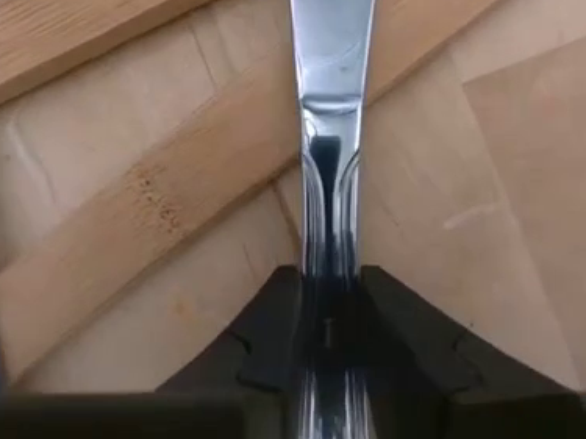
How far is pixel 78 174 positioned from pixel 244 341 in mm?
47

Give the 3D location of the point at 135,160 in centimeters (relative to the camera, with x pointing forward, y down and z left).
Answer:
(9.1, -1.1, 2.9)

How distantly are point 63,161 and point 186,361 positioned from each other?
0.044 meters

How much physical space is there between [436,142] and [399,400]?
0.046 m

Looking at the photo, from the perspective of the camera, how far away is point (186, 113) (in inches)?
3.64

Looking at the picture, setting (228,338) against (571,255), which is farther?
(571,255)

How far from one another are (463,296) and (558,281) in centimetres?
2.0

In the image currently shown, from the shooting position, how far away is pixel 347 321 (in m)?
0.094

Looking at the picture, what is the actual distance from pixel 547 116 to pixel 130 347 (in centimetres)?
9.1

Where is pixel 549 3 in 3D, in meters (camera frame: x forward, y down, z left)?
(0.096, -0.042, -0.049)

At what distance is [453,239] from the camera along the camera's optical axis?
9.5 centimetres

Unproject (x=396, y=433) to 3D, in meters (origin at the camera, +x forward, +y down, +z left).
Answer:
(0.079, 0.033, -0.016)

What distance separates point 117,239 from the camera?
91 millimetres

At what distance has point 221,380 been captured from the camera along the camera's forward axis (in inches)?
2.39

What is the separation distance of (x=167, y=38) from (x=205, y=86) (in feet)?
0.039

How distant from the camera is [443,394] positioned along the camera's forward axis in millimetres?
61

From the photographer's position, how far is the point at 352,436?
96 mm

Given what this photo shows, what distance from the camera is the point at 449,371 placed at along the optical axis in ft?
0.212

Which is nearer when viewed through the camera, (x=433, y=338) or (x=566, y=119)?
(x=433, y=338)

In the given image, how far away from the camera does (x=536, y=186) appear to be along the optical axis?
3.83 inches
